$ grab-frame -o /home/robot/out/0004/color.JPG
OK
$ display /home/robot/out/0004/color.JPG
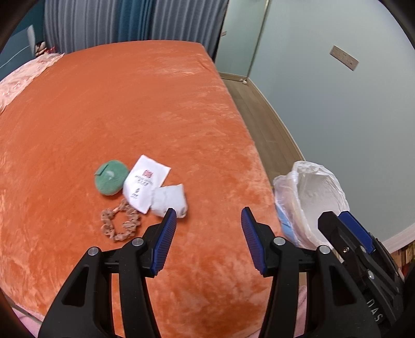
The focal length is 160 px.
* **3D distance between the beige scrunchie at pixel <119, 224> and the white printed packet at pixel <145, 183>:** 3.6 inches
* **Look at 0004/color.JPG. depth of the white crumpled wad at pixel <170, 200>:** 9.6 inches
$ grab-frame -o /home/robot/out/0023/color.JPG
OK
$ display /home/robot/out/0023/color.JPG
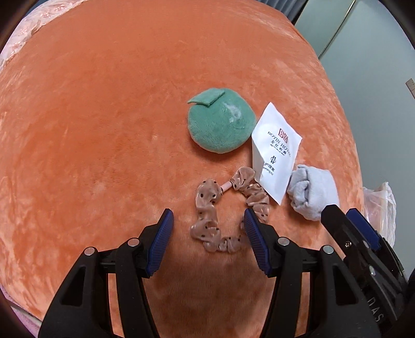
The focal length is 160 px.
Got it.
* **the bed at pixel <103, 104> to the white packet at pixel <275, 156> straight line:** 7.7 inches
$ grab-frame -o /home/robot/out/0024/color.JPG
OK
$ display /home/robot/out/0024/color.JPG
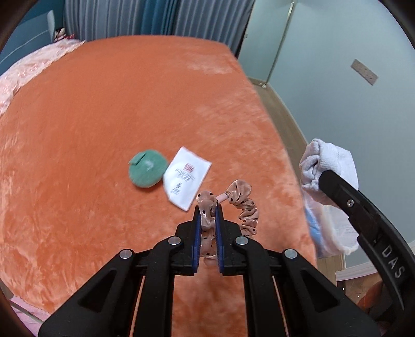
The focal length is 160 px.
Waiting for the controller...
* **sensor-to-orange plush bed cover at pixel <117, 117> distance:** 13.7 inches
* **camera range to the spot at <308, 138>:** 47.3 inches
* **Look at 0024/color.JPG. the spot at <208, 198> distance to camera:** 4.8 inches
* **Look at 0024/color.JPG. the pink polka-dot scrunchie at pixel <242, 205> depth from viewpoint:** 5.3 inches
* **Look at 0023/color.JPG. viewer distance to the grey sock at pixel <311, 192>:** 4.8 inches
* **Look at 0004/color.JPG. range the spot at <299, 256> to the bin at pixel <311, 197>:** 19.7 inches
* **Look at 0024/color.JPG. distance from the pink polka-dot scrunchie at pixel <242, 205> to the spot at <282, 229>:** 7.7 inches
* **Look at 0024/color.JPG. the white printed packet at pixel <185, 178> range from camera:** 10.9 inches
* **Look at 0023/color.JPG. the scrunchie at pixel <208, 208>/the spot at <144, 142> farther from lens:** the spot at <144, 142>
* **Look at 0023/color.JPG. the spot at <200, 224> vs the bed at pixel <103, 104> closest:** the spot at <200, 224>
